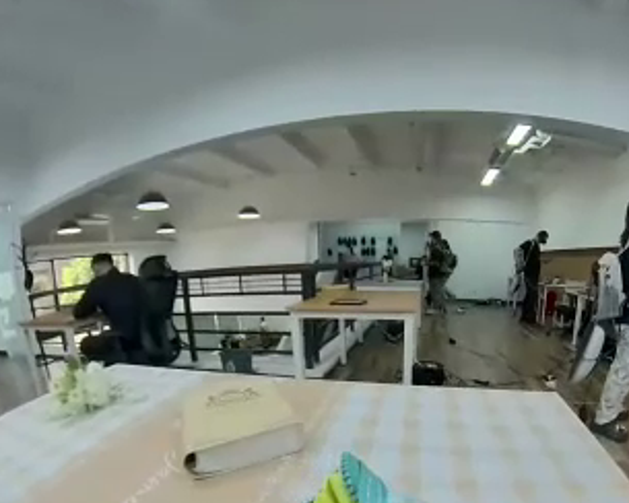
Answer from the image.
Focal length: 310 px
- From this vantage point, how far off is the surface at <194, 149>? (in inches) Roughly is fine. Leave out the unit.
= 127
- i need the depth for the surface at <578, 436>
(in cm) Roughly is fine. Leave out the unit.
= 32
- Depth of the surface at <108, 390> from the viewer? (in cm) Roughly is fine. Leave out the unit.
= 59
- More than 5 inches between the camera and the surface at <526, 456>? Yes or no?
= Yes
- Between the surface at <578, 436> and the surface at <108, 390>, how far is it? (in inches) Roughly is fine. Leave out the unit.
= 36
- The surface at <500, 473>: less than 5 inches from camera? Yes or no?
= No
